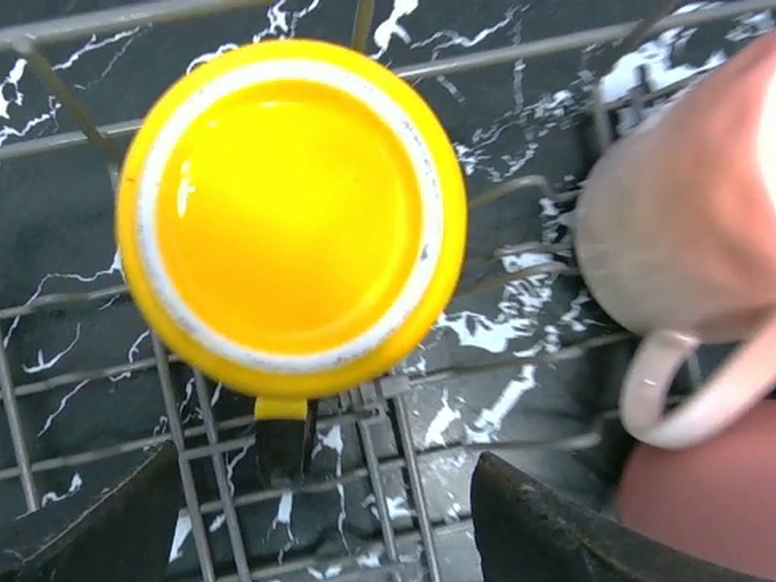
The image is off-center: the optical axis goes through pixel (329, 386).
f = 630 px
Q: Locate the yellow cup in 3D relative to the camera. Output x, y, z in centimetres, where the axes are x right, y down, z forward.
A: (-0.8, -4.4, 14.1)
